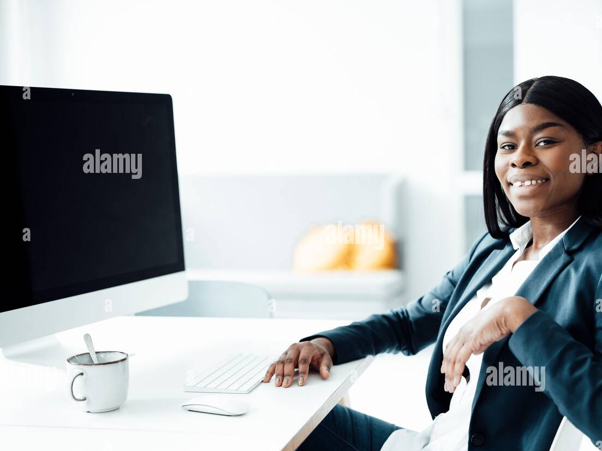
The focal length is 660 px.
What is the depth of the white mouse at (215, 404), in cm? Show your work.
Edge pixels: (181, 405), (249, 406)
Physical size ≈ 11.2 cm
Apparent size = √((249 − 181)² + (406 − 405)²) = 68 px
Distance from the camera = focal length × physical size ÷ apparent size = 660 × 11.2 ÷ 68 = 108.7 cm
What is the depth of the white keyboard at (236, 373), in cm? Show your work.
Edge pixels: (185, 390), (276, 357)
Physical size ≈ 18.6 cm
Apparent size = √((276 − 185)² + (390 − 357)²) = 97 px
Distance from the camera = focal length × physical size ÷ apparent size = 660 × 18.6 ÷ 97 = 126.6 cm
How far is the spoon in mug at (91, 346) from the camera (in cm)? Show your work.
Edge pixels: (86, 333), (95, 364)
Physical size ≈ 5.6 cm
Apparent size = √((95 − 86)² + (364 − 333)²) = 32 px
Distance from the camera = focal length × physical size ÷ apparent size = 660 × 5.6 ÷ 32 = 115.5 cm
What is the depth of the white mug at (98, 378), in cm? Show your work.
Edge pixels: (68, 381), (129, 381)
Physical size ≈ 9.9 cm
Apparent size = 129 − 68 = 61 px
Distance from the camera = focal length × physical size ÷ apparent size = 660 × 9.9 ÷ 61 = 107.1 cm
